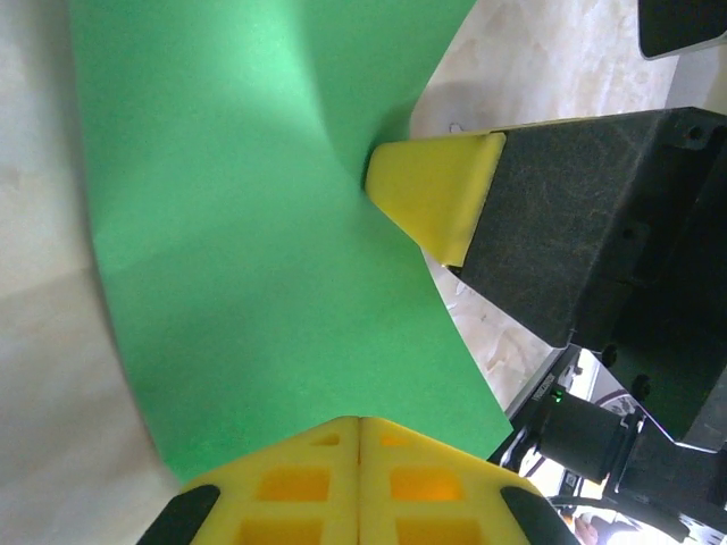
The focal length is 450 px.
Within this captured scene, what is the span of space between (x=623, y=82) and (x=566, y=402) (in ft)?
0.848

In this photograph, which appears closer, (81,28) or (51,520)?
(81,28)

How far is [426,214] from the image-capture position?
113mm

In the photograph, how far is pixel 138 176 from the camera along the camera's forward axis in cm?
8.1

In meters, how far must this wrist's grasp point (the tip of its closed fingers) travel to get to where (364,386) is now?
0.059

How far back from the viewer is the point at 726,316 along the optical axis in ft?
0.300

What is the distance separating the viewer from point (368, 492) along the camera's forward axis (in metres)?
0.063

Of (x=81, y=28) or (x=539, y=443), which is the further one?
(x=539, y=443)

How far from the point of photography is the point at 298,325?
0.125 metres

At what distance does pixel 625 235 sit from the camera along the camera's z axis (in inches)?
4.20

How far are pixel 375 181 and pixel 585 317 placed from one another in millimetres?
66

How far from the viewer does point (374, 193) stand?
126 mm

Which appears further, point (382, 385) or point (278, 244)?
point (382, 385)

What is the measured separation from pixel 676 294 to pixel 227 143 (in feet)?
0.353

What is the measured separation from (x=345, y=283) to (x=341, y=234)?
16 mm

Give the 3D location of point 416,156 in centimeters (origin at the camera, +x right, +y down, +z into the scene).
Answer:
(1.5, -3.1, 11.4)

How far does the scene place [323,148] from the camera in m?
0.114

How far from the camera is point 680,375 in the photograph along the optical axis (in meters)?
0.097

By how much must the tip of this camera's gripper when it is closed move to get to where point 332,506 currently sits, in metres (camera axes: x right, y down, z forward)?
(-0.004, -0.004, -0.035)

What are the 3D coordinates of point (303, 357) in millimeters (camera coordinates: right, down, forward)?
(-15, 23, 130)

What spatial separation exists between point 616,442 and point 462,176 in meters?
0.344

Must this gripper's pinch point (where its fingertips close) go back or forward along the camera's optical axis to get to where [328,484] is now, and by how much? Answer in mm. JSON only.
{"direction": "back", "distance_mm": 27}

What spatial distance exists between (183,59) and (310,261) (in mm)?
58

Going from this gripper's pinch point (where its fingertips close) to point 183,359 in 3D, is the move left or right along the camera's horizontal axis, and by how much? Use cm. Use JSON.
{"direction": "left", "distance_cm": 4.0}

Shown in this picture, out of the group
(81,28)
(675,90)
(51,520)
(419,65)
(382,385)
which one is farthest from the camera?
(675,90)

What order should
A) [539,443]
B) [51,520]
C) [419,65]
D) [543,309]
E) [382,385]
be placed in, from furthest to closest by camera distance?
[539,443] > [382,385] > [419,65] > [543,309] > [51,520]

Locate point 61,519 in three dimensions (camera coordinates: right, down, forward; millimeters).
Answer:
(-60, 49, 90)
